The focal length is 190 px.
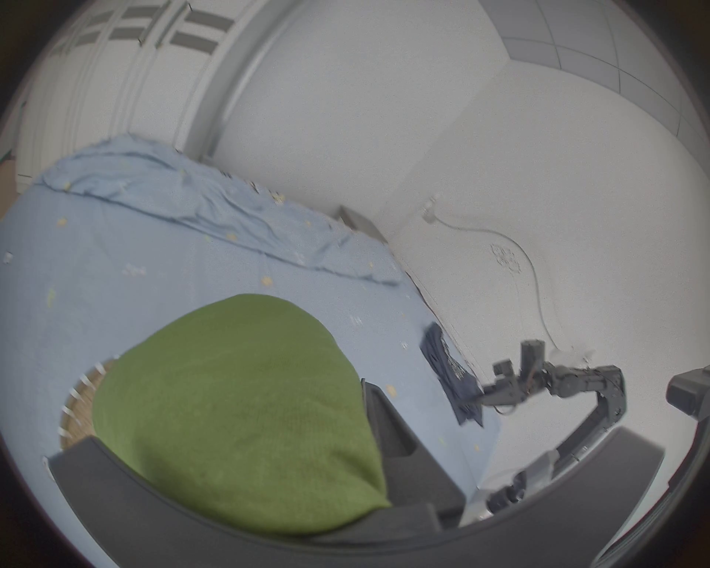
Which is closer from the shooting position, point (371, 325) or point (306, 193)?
point (371, 325)

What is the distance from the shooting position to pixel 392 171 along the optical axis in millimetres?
1630

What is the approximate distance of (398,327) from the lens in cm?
77.1

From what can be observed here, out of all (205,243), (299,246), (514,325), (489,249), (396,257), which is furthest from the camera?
(396,257)

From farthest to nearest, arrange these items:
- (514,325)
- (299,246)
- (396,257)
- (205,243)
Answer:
(396,257) > (514,325) > (299,246) > (205,243)

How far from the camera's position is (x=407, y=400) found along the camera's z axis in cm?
49.7

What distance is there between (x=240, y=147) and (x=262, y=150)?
162 millimetres

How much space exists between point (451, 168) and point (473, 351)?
135.8cm

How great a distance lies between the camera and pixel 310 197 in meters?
1.548

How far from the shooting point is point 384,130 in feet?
4.328

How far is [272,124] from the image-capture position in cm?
103.2

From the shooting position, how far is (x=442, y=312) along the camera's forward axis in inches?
45.68

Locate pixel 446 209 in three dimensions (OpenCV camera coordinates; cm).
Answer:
(67.1, -55.3, 126.5)

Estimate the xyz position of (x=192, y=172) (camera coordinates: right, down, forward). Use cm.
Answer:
(-57.0, -39.8, 48.9)

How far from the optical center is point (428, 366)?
69.5cm

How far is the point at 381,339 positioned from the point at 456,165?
1.474 metres

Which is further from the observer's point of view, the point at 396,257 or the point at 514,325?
the point at 396,257

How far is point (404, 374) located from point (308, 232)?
62.9 cm

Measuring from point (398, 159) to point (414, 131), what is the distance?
296 mm

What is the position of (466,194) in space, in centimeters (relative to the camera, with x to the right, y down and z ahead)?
(79.1, -63.7, 116.2)

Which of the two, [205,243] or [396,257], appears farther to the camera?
[396,257]

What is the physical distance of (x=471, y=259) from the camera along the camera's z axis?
3.516ft

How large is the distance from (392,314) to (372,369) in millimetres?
348
